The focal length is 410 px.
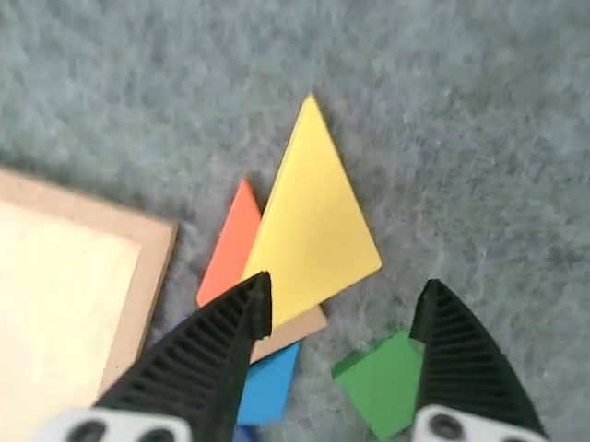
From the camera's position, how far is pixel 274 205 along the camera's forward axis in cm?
14.5

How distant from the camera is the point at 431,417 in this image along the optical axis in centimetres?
7.5

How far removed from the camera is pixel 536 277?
0.171m

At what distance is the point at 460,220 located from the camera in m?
0.166

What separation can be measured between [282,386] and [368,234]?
6.8cm

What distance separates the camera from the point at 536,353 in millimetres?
175

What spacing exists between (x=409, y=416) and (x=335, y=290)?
0.065 metres

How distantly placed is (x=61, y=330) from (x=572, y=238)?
206mm

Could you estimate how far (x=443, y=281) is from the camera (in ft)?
0.554

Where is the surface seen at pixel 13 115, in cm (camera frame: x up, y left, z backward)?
(3.8, 10.5, -15.1)

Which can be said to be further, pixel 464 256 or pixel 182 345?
pixel 464 256

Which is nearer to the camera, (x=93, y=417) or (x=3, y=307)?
(x=93, y=417)

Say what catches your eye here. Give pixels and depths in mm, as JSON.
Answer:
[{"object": "yellow triangle", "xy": [310, 226], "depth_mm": 148}]

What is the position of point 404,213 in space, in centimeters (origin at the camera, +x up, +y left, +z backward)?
(0.3, -3.9, -16.4)

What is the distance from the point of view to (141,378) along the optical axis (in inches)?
3.28

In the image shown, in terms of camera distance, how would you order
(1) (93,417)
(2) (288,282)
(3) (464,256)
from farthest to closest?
(3) (464,256)
(2) (288,282)
(1) (93,417)

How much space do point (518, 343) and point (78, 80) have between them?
7.87 inches

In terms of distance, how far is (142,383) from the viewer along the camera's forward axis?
0.271 ft
